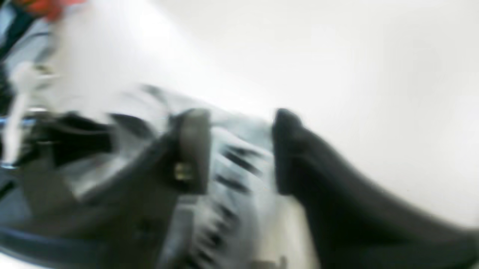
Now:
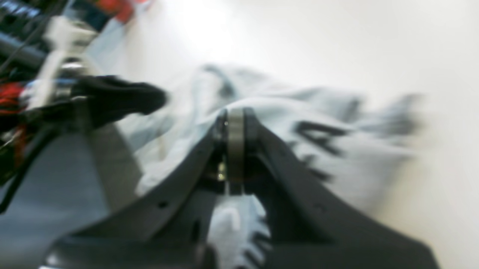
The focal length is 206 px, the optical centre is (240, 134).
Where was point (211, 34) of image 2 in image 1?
[147, 51]
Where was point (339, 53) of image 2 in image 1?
[257, 86]
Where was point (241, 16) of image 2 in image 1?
[177, 38]
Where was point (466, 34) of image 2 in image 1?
[341, 82]
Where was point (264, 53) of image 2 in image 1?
[197, 78]
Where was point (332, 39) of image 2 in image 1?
[252, 73]
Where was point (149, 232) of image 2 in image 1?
on the gripper
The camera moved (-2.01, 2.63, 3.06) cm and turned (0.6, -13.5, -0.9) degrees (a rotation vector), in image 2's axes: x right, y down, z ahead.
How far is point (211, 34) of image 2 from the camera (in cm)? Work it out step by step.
Same point in image 1: (147, 51)
Lens distortion: small
Without the rotation = (147, 51) rotated by (-0.6, 13.5, 0.9) degrees = (202, 58)
Shift in y = 58 - 34 = 24 px
Pixels from centre = 58 - 134 = -76 px
Depth = (focal length * move down - pixels from centre * move ahead) / shift = (206 * 2.63 - (-76) * 3.06) / 24 = (541.78 - (-232.56)) / 24 = 774.34 / 24 = 32.3 cm
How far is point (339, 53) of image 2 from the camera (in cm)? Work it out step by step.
Same point in image 1: (257, 86)
Lens distortion: small
Without the rotation = (257, 86) rotated by (-0.6, 13.5, 0.9) degrees = (308, 87)
Shift in y = 87 - 53 = 34 px
Pixels from centre = 87 - 134 = -47 px
Depth = (focal length * move down - pixels from centre * move ahead) / shift = (206 * 2.63 - (-47) * 3.06) / 34 = (541.78 - (-143.82)) / 34 = 685.6 / 34 = 20.2 cm
